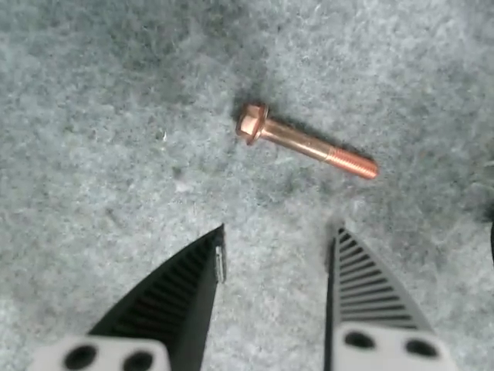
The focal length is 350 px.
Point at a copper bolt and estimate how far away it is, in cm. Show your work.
Pixel: (306, 144)
Endpoints: (239, 119), (358, 154)
Apparent span = sqrt((358 - 239)^2 + (154 - 119)^2) = 124 px
Real span: about 6.2 cm
Distance from the camera = focal length * real span / apparent span = 350 * 6.2 / 124 = 17.5 cm
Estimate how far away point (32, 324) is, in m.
0.192
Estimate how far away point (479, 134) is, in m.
0.170
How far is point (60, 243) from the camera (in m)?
0.179
